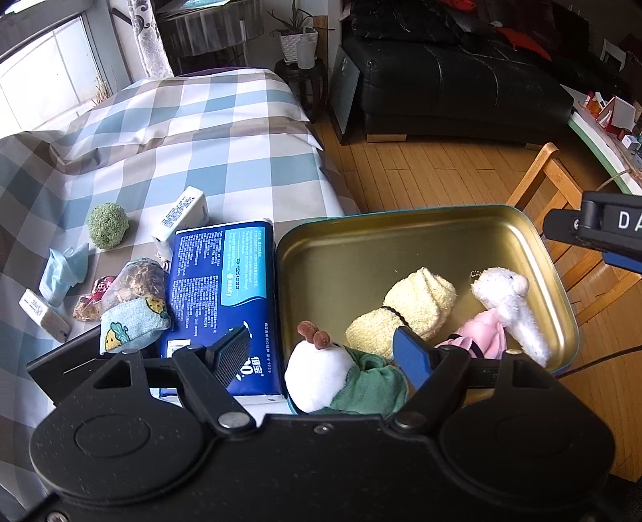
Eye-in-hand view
which nearer the blue tissue pack at <220, 289> vs the surface at <282, 127>:
The blue tissue pack at <220, 289>
spatial distance the cream rolled sock at <413, 304> to the light blue sock at <133, 321>:
9 inches
nearest pick (the white lamb plush at <510, 297>, the light blue sock at <133, 321>):
The light blue sock
depth gap the surface at <297, 277> vs the cream rolled sock at <413, 304>:
3 inches
farther object (the surface at <79, 180> | the green fuzzy ball at <108, 224>):
The surface at <79, 180>
the gold tin box at <361, 257> observed depth:
12 inches
camera range to the surface at <301, 253>:
12 inches
depth to the surface at <256, 88>:
21 inches
